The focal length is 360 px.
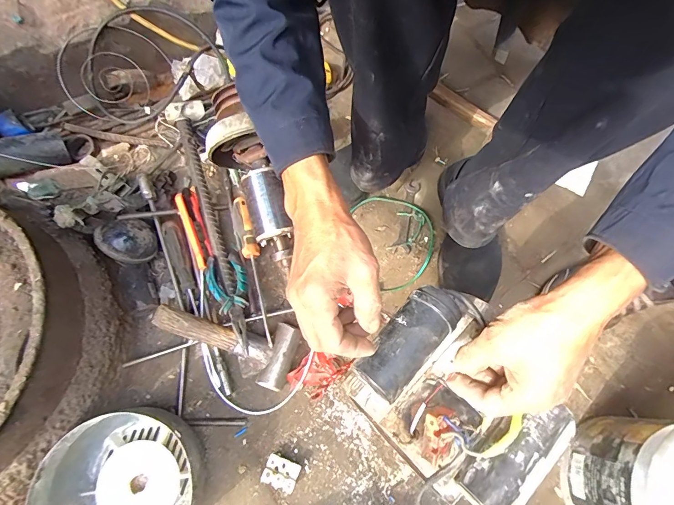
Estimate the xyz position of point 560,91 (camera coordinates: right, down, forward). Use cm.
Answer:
(18.8, -13.5, 30.4)

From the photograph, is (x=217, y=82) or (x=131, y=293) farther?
(x=217, y=82)

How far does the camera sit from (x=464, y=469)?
0.348 metres

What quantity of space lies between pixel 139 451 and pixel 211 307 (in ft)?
0.682

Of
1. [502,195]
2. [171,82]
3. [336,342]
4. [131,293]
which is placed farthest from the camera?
[171,82]

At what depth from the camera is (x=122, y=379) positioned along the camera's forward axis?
1.716 feet

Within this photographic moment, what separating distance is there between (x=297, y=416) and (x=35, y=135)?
2.018ft

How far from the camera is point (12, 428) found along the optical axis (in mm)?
385

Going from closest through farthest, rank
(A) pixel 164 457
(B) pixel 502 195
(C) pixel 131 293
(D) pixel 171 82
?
(B) pixel 502 195
(A) pixel 164 457
(C) pixel 131 293
(D) pixel 171 82

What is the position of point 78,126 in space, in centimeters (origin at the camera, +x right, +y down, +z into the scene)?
(-45.9, -22.4, 64.3)

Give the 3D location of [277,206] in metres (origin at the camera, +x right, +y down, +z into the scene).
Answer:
(-0.090, -0.070, 0.551)

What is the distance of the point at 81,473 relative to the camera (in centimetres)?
47.3

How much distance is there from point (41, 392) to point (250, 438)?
0.258 metres

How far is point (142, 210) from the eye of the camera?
588 millimetres

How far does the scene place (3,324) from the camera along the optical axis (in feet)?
1.465

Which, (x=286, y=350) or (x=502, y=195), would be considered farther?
(x=286, y=350)

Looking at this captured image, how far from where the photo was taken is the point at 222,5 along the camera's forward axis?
0.312 m

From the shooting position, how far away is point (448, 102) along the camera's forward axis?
681 millimetres

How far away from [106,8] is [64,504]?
0.720 meters

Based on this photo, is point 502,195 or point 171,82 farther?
point 171,82

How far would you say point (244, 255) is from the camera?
57.5 cm

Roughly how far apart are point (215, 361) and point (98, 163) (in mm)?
407

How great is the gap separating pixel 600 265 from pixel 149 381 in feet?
1.883
